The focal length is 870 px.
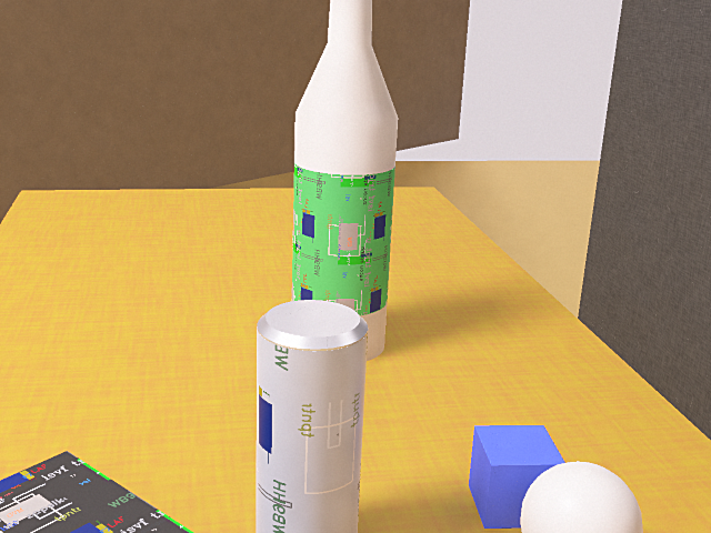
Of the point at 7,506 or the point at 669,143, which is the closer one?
the point at 7,506

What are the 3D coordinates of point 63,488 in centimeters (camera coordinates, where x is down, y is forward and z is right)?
(11.9, 46.4, -15.6)

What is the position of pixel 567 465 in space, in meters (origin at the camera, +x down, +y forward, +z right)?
(0.101, 0.440, 0.108)

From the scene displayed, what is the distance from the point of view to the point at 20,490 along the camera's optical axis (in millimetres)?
460

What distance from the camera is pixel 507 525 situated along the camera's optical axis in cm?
48.2

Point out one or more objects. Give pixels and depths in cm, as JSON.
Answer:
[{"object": "block", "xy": [508, 470], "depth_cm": 46.9}]

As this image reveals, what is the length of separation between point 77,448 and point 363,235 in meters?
0.245

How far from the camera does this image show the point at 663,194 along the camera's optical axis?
1.088 metres

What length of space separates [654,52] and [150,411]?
81.8 cm

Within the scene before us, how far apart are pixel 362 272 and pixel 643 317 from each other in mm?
627

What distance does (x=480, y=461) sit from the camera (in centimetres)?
49.1

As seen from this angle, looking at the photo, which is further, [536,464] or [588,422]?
[588,422]

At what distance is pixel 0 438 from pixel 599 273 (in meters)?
0.925

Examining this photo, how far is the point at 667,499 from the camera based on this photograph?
51.7cm

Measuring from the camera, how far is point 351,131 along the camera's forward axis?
1.989 ft

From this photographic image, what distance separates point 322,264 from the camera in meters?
0.642

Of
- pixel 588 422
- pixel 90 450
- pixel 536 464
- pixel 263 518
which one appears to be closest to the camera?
pixel 263 518

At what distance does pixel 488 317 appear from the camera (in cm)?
77.0
